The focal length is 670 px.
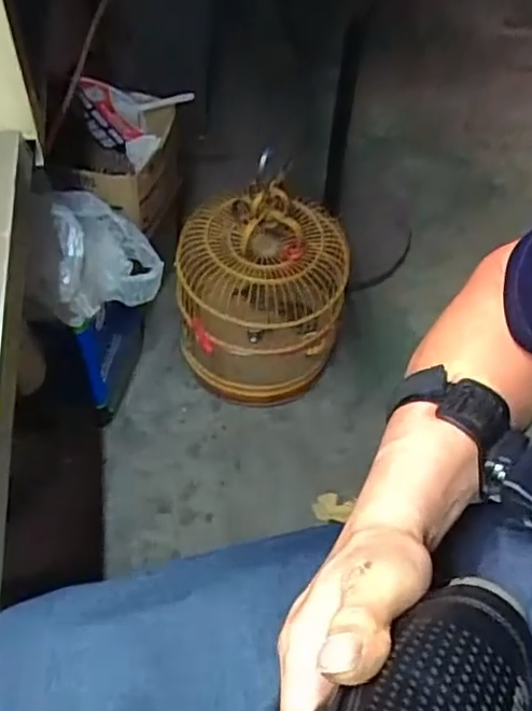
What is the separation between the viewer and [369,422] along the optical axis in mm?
1470

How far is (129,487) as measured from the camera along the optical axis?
1349 mm

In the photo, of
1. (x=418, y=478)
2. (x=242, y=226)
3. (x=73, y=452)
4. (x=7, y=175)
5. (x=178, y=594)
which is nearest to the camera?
(x=418, y=478)

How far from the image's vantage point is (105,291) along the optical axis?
113.0 centimetres

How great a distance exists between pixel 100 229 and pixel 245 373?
0.421m

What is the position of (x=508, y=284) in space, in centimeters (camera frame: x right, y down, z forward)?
(14.8, -4.3, 41.2)

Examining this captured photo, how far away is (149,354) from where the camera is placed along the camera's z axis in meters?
1.591

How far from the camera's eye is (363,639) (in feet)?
0.833

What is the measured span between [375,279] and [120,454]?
31.67 inches

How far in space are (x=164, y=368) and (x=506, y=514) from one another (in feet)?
4.305

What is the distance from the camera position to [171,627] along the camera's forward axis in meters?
0.429

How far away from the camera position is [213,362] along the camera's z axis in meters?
1.349

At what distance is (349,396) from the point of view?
1.490m

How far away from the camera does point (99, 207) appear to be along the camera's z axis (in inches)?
44.13

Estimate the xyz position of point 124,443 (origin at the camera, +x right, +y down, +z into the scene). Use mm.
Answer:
(-302, 187, 1422)

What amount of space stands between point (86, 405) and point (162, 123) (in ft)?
2.175

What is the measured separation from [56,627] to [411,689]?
11.30 inches

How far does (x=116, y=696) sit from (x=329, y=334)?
106.2 cm

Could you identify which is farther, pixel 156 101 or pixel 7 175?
pixel 156 101

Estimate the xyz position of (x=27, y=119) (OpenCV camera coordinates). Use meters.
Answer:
(-0.303, -0.300, 0.852)

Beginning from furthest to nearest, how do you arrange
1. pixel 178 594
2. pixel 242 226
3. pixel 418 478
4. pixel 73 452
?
pixel 73 452
pixel 242 226
pixel 178 594
pixel 418 478

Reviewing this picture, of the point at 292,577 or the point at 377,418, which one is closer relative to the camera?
the point at 292,577

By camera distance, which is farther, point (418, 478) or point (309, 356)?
point (309, 356)
